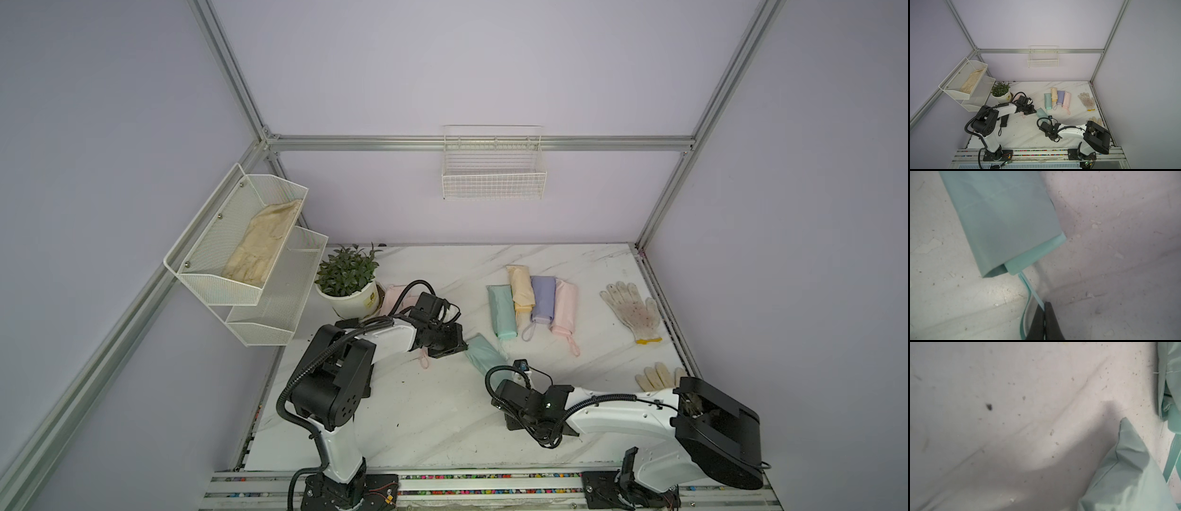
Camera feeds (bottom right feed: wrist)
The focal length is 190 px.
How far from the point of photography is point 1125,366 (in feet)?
0.38

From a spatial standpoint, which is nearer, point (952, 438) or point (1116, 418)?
point (952, 438)

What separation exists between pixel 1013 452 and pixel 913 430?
0.114ft

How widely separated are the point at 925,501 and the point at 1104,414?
0.09m

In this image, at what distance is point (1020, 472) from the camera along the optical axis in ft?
0.32

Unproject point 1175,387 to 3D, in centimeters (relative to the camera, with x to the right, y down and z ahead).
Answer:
(8.6, -2.5, 11.1)

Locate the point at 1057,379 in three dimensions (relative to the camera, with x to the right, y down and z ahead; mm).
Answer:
(7, -22, 96)

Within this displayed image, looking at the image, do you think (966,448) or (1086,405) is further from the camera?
(1086,405)

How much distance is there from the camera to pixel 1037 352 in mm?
90

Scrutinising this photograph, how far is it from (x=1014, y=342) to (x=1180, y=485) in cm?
19.8

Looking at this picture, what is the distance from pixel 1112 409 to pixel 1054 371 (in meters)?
0.04

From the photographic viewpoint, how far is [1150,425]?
13.4 cm

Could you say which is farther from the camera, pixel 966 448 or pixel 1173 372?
pixel 1173 372

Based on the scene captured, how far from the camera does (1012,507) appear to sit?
0.319ft

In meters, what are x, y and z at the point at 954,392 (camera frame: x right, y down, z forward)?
(-0.032, -0.011, 0.080)

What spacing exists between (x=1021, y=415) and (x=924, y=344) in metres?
0.04

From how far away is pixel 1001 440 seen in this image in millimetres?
90

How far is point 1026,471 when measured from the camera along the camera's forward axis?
9.7 centimetres

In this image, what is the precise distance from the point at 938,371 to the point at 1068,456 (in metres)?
0.07

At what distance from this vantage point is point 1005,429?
0.293 ft

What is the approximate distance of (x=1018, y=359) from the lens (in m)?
0.09
